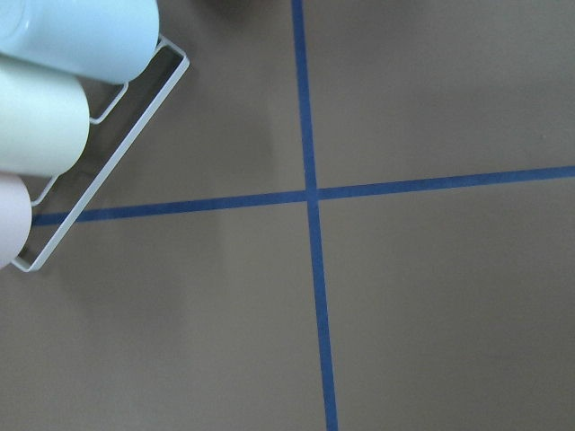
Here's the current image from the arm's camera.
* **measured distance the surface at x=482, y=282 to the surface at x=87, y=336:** 34.6 cm
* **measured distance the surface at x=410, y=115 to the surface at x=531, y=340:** 22.1 cm
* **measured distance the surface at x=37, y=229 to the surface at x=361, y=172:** 28.8 cm
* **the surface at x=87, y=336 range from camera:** 36.2 cm
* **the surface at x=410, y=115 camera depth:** 36.8 cm
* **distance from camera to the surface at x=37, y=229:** 36.5 cm
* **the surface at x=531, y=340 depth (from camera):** 35.9 cm
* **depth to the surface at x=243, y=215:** 36.5 cm
